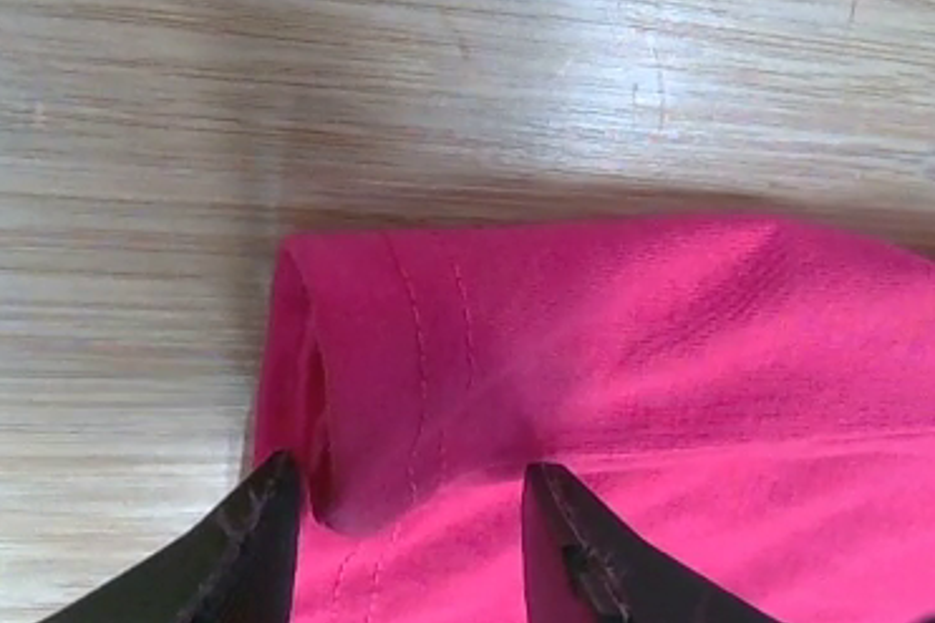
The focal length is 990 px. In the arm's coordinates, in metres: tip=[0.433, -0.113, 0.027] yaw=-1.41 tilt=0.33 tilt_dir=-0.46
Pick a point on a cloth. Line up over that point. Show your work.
Cloth: pixel (875, 437)
Going straight down, the gripper lands at: (416, 477)
Offset right in the picture ≈ 0.079 m
Offset up in the picture ≈ -0.006 m (as if seen from straight overhead; perspective puts the point's pixel above the landing spot)
Picture right, in the arm's axes = (cos(yaw), sin(yaw)) = (cos(-1.41), sin(-1.41)) = (0.160, -0.987)
Picture up, in the arm's axes = (-sin(yaw), cos(yaw)) = (0.987, 0.160)
Move = offset right × picture right + offset up × picture up = 0.079 × (0.160, -0.987) + (-0.006) × (0.987, 0.160) = (0.007, -0.079) m
Goal = tip + move = (0.433, -0.113) + (0.007, -0.079) = (0.440, -0.192) m
Distance to move = √(0.007² + (-0.079)²) = 0.079 m
Lined up already (within 0.02 m)? 0.079 ≥ 0.02, so no
